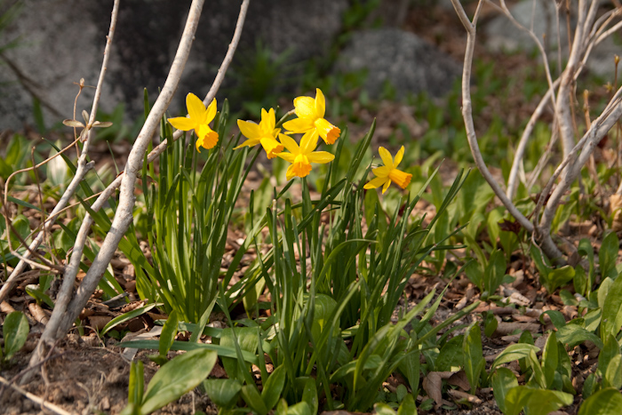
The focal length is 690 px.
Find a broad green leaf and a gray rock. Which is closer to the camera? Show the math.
Broad green leaf: at (193, 347), depth ~ 65.6 cm
Gray rock: at (399, 62), depth ~ 196.6 cm
Comparison: 65.6 < 196.6
Closer: broad green leaf
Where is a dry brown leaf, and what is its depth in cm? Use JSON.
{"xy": [516, 326], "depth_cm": 81.3}
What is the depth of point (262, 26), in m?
1.74
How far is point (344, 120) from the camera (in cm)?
169.1
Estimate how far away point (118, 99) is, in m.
1.45
